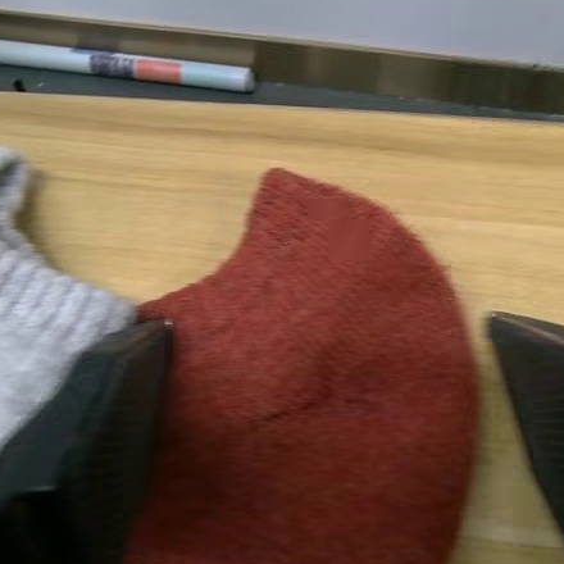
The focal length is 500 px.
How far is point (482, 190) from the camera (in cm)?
14.6
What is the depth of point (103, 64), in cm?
94.7
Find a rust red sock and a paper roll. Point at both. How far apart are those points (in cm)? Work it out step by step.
Rust red sock: pixel (314, 372), depth ≈ 10.2 cm
Paper roll: pixel (116, 67), depth ≈ 94.7 cm
Difference in the image plane ≈ 52.8 cm
Depth difference = 94.7 - 10.2 = 84.5 cm
Straight-line distance = √(difference in the image plane² + depth difference²) = √(52.8² + 84.5²) = 99.6 cm
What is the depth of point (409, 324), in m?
0.11
